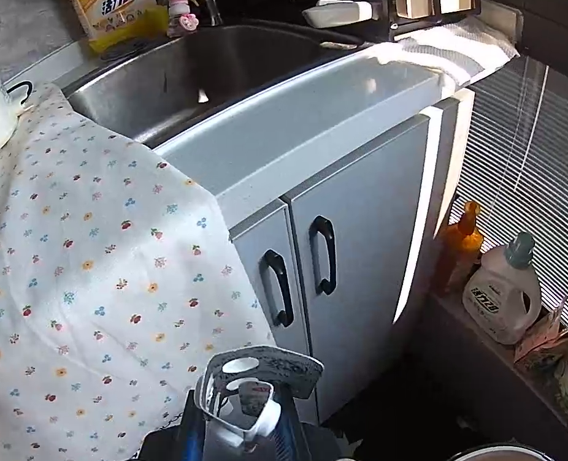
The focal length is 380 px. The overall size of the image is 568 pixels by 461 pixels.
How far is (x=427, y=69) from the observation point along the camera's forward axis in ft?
1.179

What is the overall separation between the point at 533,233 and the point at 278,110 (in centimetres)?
58.5

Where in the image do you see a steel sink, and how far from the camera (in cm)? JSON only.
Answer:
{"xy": [212, 72], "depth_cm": 61.3}

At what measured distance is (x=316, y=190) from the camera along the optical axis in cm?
34.3

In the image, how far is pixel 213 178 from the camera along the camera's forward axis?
268 mm

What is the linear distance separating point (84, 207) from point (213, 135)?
0.394 feet

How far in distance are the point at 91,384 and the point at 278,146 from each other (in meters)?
0.228

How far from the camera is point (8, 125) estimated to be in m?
0.407

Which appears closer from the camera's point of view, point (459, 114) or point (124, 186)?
point (124, 186)

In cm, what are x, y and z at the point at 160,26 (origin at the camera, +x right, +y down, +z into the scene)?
(-19.9, -37.2, 57.2)

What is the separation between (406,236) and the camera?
21.05 inches

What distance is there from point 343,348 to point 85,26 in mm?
739

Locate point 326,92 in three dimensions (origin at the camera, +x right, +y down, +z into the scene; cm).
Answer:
(4.1, -13.0, 33.7)

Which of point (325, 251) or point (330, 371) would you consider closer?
point (325, 251)

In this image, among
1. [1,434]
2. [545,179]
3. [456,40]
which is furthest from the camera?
[545,179]

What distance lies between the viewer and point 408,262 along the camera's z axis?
1.970 feet

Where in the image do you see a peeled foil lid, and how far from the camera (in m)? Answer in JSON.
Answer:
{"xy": [255, 382], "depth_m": 0.104}

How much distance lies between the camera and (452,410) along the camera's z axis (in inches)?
36.38

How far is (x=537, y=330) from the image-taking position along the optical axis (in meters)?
0.613
